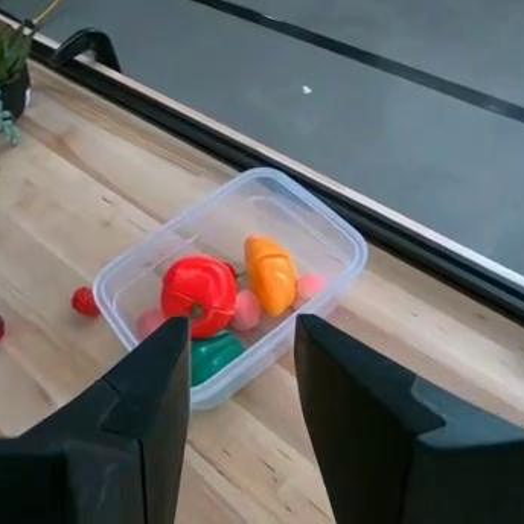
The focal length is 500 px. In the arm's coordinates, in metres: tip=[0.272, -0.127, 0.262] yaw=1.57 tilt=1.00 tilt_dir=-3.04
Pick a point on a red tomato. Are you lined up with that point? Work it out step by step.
Red tomato: at (200, 281)
Going straight down, the gripper lands at: (280, 521)
Gap right in the image ≈ -0.043 m
Gap up in the image ≈ 0.146 m
Image right, in the arm's axes = (cos(yaw), sin(yaw)) = (cos(1.57), sin(1.57)) = (0.001, 1.000)
Image up, in the arm's axes = (-sin(yaw), cos(yaw)) = (-1.000, 0.001)
Move = gap right * image right + gap up * image up = -0.043 * (0.001, 1.000) + 0.146 * (-1.000, 0.001) = (-0.146, -0.043) m
Target = tip + move = (0.272, -0.127) + (-0.146, -0.043) = (0.126, -0.170) m
Length of the move = sqrt((-0.146)^2 + (-0.043)^2) = 0.152 m
Lined up (within 0.02 m)? 0.152 >= 0.02, so no
